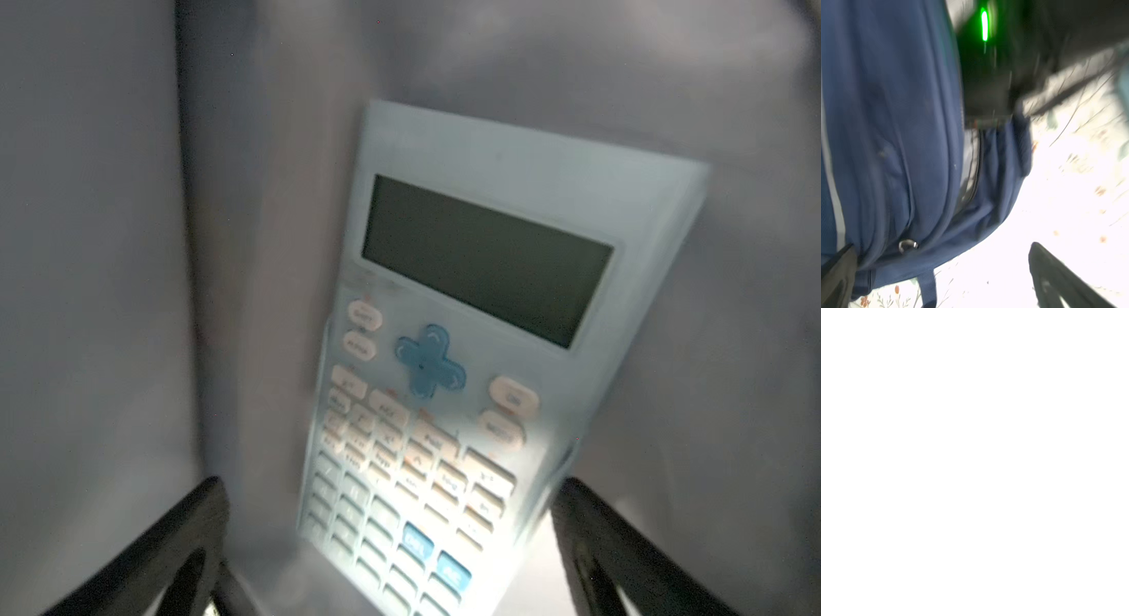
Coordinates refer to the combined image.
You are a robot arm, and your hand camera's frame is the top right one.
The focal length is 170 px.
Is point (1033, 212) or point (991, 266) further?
point (1033, 212)

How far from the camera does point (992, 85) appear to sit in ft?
0.32

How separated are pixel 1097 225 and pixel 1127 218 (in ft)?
0.13

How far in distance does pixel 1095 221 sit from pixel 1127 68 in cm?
21.0

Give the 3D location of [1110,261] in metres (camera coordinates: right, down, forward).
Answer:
(0.166, 0.127, 0.255)

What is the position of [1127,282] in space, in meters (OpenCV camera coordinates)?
(0.181, 0.148, 0.251)

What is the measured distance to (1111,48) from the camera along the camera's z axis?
74mm

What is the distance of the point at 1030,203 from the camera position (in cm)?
26.1

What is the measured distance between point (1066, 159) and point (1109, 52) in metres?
0.21

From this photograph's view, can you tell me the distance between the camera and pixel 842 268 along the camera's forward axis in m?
0.07

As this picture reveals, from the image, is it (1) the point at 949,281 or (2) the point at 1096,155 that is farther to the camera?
(2) the point at 1096,155

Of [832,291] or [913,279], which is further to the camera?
[913,279]

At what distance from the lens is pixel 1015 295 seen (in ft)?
0.76

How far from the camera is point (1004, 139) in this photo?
0.687ft

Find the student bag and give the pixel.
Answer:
(882, 120)

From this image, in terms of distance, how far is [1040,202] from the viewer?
10.37 inches

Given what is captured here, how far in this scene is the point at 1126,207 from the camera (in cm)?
27.3
